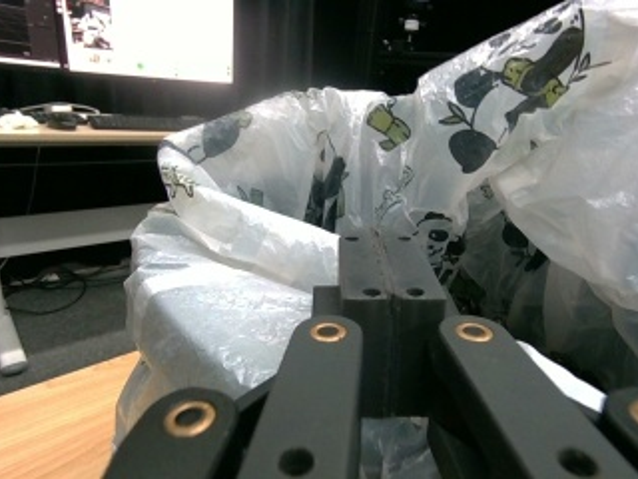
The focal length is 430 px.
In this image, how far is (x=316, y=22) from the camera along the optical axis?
1291 mm

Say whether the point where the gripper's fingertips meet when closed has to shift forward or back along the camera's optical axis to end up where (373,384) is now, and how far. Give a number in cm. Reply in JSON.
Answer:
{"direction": "back", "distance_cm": 3.0}

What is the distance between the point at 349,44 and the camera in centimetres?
138.5

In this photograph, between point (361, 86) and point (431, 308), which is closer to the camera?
point (431, 308)

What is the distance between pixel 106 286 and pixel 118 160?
1.794 feet

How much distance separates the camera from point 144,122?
58.53 inches

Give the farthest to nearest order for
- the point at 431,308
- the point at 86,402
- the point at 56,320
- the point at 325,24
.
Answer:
the point at 56,320, the point at 325,24, the point at 86,402, the point at 431,308

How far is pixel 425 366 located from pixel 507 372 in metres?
0.021

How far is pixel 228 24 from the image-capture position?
1.673 m

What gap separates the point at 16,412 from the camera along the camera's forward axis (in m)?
0.415

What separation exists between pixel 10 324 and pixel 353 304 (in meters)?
1.824

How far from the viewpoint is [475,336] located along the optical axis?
7.4cm

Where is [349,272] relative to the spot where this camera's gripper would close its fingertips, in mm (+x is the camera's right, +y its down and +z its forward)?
(-6, -1, -20)

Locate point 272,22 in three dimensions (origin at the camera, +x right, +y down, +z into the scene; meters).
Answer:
(-0.193, -0.895, 1.793)

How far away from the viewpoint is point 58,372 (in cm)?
137.8

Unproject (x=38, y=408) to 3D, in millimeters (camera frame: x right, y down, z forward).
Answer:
(-269, 162, 421)

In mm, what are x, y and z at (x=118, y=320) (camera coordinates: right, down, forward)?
(-766, 309, 1673)

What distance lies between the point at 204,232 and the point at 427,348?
124 millimetres

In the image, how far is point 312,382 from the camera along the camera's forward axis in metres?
0.060

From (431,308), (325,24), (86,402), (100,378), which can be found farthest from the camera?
(325,24)

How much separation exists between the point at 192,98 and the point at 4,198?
0.812 m

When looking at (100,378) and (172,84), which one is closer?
(100,378)

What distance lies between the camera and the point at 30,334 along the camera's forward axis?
5.074ft

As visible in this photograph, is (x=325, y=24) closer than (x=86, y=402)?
No

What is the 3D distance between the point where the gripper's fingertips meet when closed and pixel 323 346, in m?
0.047

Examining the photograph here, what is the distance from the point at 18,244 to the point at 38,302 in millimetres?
280

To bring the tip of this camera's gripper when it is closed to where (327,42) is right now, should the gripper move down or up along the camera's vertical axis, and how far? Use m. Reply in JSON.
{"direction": "up", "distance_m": 0.616}
